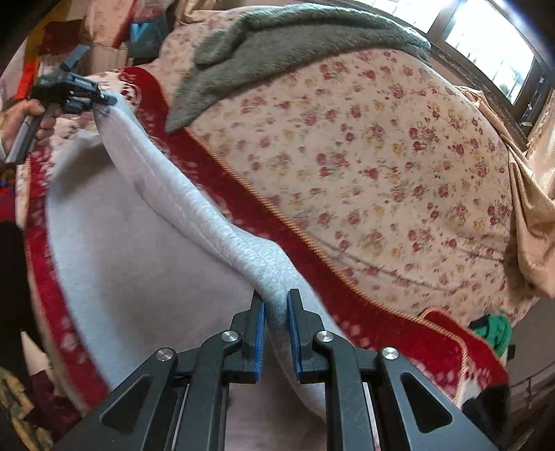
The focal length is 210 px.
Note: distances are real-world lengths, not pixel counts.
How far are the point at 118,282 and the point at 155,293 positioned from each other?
0.058m

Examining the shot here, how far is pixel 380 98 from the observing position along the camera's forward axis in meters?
0.346

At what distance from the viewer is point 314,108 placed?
0.410m

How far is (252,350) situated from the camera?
0.071 meters

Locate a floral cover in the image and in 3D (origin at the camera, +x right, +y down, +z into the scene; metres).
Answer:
(382, 167), at (0.230, -0.153, 0.395)

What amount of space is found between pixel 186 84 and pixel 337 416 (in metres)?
0.753

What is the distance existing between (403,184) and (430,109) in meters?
0.194

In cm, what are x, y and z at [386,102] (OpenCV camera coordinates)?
(24.3, -29.6, 34.4)

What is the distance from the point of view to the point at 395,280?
0.398m

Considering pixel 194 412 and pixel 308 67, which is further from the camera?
pixel 308 67

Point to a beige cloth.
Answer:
[534, 208]

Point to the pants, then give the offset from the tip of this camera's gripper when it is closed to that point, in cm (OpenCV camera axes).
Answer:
(138, 271), offset (-18.3, 0.7, 11.3)

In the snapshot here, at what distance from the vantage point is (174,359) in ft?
0.200

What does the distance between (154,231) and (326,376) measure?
11.75 inches

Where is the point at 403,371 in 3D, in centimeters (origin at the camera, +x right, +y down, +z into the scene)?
(4.4, 4.5, 5.2)

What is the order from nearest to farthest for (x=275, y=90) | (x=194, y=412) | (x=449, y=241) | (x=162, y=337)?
1. (x=194, y=412)
2. (x=162, y=337)
3. (x=449, y=241)
4. (x=275, y=90)

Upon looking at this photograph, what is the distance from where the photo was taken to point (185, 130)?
0.515 meters

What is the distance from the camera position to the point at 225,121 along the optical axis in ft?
1.581

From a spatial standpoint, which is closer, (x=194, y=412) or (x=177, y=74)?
(x=194, y=412)

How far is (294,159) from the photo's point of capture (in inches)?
17.42
